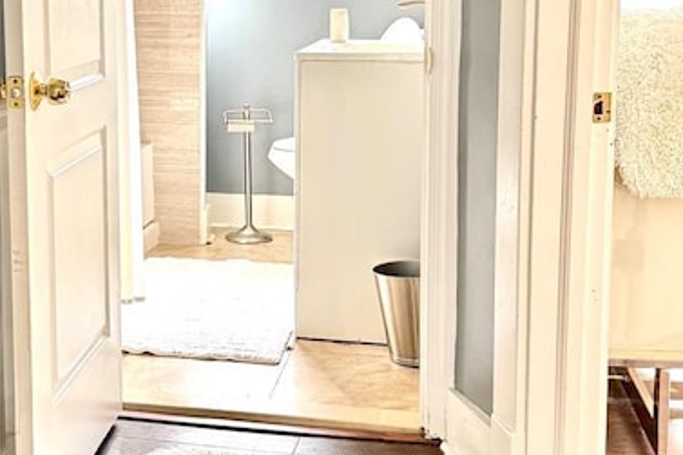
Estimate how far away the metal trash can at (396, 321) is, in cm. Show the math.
Opposite edges: (398, 260), (398, 365)
Actual size ≈ 31.7 cm
Size in pixels = 365 - 260 = 105 px
Focal length ≈ 1110 px
Depth = focal length × actual size / size in pixels = 1110 × 31.7 / 105 = 335.1 cm
